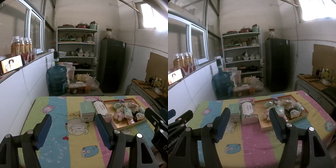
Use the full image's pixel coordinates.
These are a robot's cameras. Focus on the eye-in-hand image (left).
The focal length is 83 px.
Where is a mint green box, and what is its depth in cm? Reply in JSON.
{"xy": [87, 110], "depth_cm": 39.1}
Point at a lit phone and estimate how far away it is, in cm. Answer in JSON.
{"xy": [11, 64], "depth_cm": 30.1}
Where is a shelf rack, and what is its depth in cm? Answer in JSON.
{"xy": [77, 57], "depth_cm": 183.7}
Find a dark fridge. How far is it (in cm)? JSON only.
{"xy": [113, 66], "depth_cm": 179.9}
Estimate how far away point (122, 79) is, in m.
2.09
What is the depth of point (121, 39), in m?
1.79
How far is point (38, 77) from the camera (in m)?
0.70
